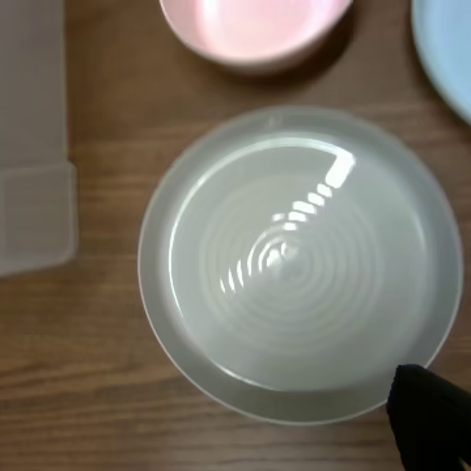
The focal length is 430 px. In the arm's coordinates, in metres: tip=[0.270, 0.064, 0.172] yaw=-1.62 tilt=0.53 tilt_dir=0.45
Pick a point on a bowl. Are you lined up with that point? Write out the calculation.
Bowl: pixel (257, 37)
Spot straight below the gripper: (260, 297)
Offset right in the image ≈ -0.002 m
Offset up in the image ≈ 0.171 m
Image right, in the arm's axes = (cos(yaw), sin(yaw)) = (cos(-1.62), sin(-1.62)) = (-0.049, -0.999)
Image up, in the arm's axes = (-sin(yaw), cos(yaw)) = (0.999, -0.049)
Move = offset right · image right + offset up · image up = -0.002 · (-0.049, -0.999) + 0.171 · (0.999, -0.049) = (0.171, -0.006) m
Target = tip + move = (0.270, 0.064) + (0.171, -0.006) = (0.441, 0.058) m
Length of the move = √(0.171² + (-0.006)²) = 0.171 m
Lined up (within 0.02 m)? 0.171 ≥ 0.02, so no
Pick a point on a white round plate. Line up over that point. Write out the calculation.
White round plate: pixel (300, 253)
Spot straight below the gripper: (260, 297)
Offset right in the image ≈ 0.025 m
Offset up in the image ≈ 0.028 m
Image right, in the arm's axes = (cos(yaw), sin(yaw)) = (cos(-1.62), sin(-1.62)) = (-0.049, -0.999)
Image up, in the arm's axes = (-sin(yaw), cos(yaw)) = (0.999, -0.049)
Move = offset right · image right + offset up · image up = 0.025 · (-0.049, -0.999) + 0.028 · (0.999, -0.049) = (0.027, -0.026) m
Target = tip + move = (0.270, 0.064) + (0.027, -0.026) = (0.297, 0.038) m
Length of the move = √(0.027² + (-0.026)²) = 0.037 m
Lined up before moving (within 0.02 m)? 0.037 ≥ 0.02, so no
